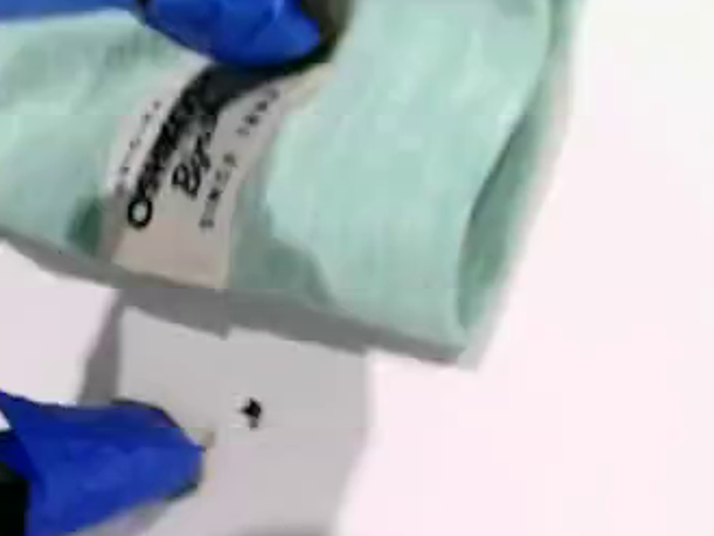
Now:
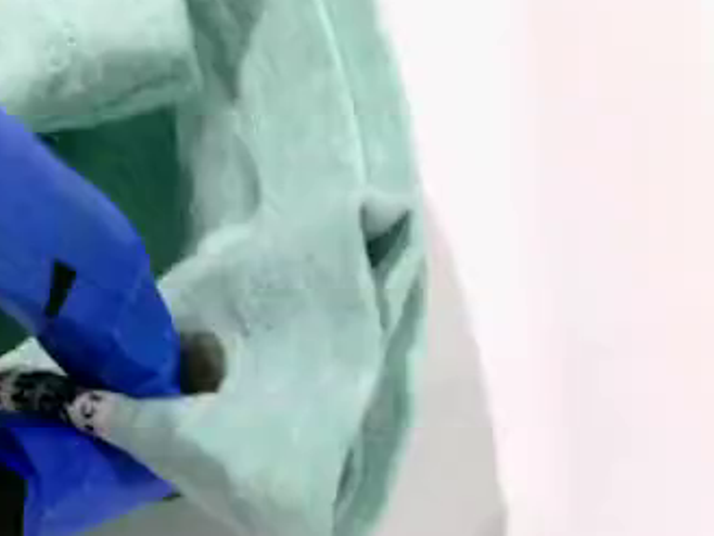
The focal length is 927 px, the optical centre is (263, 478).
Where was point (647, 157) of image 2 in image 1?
out of view
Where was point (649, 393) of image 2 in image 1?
out of view
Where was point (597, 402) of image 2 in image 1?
out of view
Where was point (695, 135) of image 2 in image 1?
out of view
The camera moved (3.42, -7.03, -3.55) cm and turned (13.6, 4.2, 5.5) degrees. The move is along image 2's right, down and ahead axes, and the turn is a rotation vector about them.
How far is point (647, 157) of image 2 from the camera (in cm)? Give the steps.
Same point in image 1: out of view, so can't triangulate
Depth by eye ≈ 12.4 cm
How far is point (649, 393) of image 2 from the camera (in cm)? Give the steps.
Same point in image 1: out of view, so can't triangulate
Depth by eye ≈ 11.6 cm
